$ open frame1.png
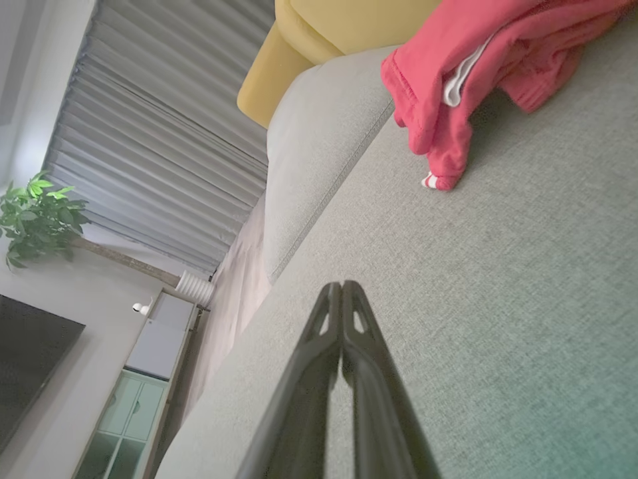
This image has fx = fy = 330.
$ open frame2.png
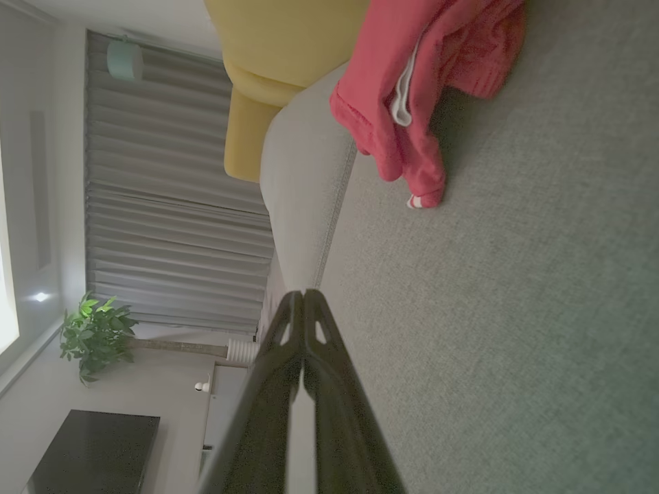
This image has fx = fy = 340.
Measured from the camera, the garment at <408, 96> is 0.2 m away.
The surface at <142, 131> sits 3.3 m from the camera.
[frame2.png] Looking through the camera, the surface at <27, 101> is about 2.6 m away.
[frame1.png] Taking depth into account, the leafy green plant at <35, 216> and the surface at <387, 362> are 3.7 m apart.
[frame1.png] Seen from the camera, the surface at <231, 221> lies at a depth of 4.1 m.
